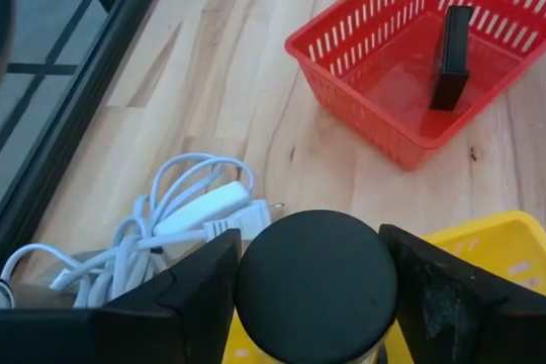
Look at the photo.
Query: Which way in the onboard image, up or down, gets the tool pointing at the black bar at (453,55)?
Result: Up
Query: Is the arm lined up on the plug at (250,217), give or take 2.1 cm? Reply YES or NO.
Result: NO
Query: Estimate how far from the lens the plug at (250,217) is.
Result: 18.7 cm
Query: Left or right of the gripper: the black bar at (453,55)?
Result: Right
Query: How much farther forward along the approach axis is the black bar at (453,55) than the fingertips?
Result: 11.9 cm
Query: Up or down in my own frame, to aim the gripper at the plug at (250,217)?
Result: Down
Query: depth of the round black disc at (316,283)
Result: 8.8 cm
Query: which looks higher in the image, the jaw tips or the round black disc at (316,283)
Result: The jaw tips
